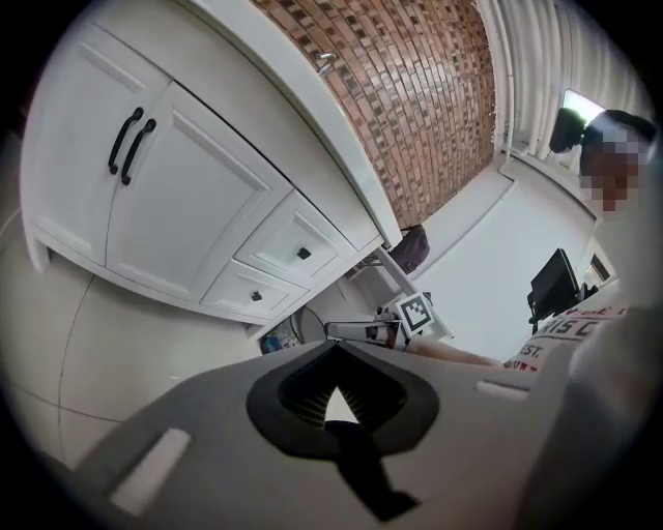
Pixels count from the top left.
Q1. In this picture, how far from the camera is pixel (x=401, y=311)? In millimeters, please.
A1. 260

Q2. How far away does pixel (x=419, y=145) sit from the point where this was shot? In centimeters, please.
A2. 80.9

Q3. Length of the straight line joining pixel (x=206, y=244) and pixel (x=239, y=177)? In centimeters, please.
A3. 17.3

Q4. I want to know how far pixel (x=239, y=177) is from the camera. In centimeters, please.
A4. 24.3

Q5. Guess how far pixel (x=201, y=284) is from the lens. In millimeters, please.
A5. 355

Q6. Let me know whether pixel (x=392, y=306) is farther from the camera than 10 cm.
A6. Yep.

